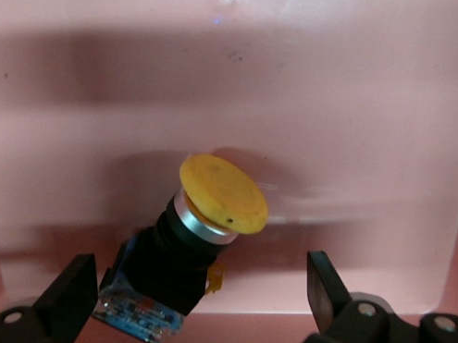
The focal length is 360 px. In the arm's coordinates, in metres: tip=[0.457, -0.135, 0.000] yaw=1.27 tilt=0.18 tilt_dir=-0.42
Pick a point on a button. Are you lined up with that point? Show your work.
Button: at (191, 245)
Spot straight below the gripper: (202, 261)
Error right in the picture: about -0.001 m
Error up in the picture: about 0.024 m
Picture right, in the arm's axes = (cos(yaw), sin(yaw)) = (cos(1.27), sin(1.27)) = (0.296, 0.955)
Picture up, in the arm's axes = (-sin(yaw), cos(yaw)) = (-0.955, 0.296)
Move = error right * picture right + error up * picture up = -0.001 * (0.296, 0.955) + 0.024 * (-0.955, 0.296) = (-0.023, 0.006) m
Goal = tip + move = (0.457, -0.135) + (-0.023, 0.006) = (0.434, -0.129) m
Length of the move = sqrt((-0.023)^2 + 0.006^2) = 0.024 m
Lined up (within 0.02 m)? 0.024 >= 0.02, so no
